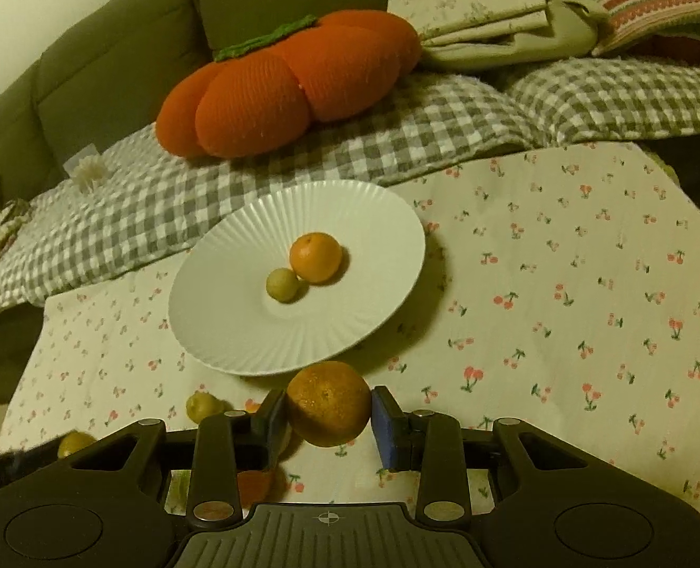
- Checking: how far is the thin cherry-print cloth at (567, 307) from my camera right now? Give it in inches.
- Seen from the camera, the thin cherry-print cloth at (567, 307) lies at a depth of 9.3 inches.
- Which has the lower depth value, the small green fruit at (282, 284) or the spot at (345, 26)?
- Measured from the camera, the closer of the small green fruit at (282, 284) and the spot at (345, 26) is the small green fruit at (282, 284).
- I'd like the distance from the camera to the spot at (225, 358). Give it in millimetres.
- The depth of the spot at (225, 358) is 247 millimetres.
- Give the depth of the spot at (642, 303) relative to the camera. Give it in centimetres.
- Measured from the camera, the spot at (642, 303) is 21.5 centimetres away.
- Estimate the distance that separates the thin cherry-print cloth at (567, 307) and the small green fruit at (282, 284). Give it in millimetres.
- Between the thin cherry-print cloth at (567, 307) and the small green fruit at (282, 284), the distance is 210 millimetres.
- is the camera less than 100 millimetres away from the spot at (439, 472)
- yep
